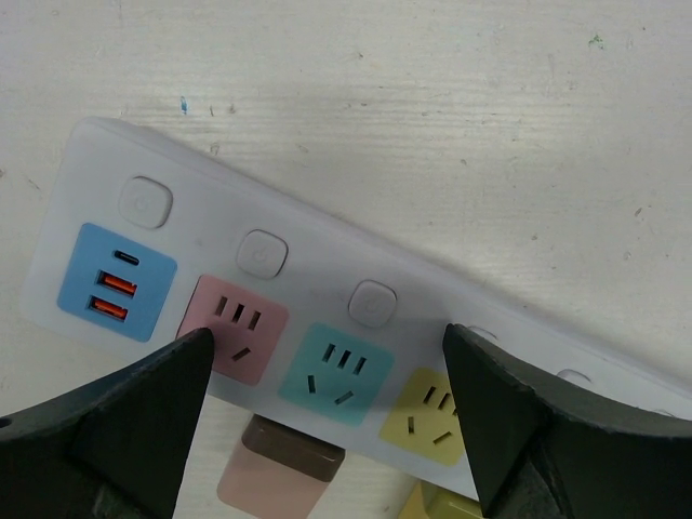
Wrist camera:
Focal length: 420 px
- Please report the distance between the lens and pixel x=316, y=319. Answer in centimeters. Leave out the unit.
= 14.7
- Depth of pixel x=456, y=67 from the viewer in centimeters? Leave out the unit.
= 15.7
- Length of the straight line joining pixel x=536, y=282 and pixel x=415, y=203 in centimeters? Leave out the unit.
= 6.2
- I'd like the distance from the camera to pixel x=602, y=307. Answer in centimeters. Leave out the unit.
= 18.0
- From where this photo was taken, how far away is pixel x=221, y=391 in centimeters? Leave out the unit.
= 15.2
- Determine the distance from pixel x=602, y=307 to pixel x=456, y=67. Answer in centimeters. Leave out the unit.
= 11.7
